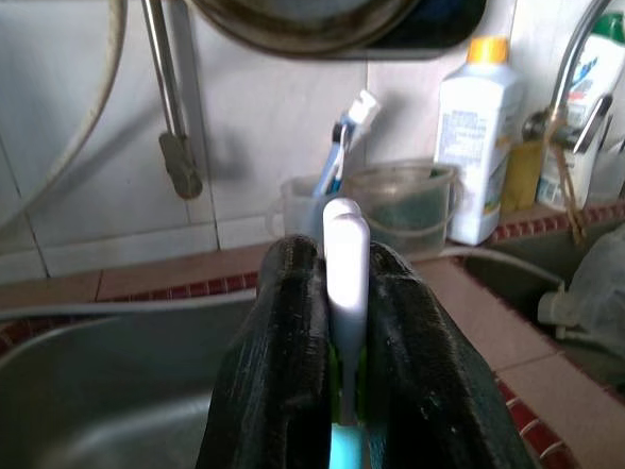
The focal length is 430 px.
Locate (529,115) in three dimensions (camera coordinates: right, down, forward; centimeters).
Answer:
(29.5, -16.2, 57.8)

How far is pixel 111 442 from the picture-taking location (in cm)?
44.8

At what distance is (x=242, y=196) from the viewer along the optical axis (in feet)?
1.636

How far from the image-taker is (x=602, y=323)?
1.678ft

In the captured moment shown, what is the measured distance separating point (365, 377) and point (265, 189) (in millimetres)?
436

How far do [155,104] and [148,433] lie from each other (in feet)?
1.152

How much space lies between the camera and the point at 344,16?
1.242 feet

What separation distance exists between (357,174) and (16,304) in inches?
14.91

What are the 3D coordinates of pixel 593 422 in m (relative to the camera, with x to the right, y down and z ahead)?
(0.193, 0.129, 0.297)

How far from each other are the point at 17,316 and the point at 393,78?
46.8 cm

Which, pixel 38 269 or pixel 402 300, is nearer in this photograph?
pixel 402 300

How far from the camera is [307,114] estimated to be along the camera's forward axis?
47.9 cm

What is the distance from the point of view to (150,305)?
422 mm

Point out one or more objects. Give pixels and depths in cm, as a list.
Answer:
- white handles (344, 244): 7.2 cm

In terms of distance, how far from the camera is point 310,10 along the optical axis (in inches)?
14.47

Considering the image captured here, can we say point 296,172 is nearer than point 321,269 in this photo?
No

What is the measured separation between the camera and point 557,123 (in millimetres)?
550

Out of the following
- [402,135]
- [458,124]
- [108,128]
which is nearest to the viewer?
[108,128]
